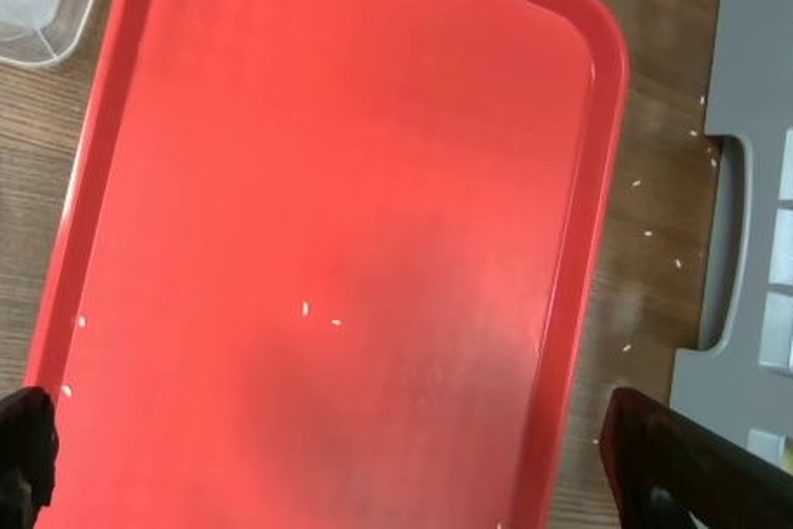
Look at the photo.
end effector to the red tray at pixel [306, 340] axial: 6.9 inches
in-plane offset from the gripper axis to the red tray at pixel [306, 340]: 0.5 inches to the left, then 4.8 inches down
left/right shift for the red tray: 0.5 inches to the left
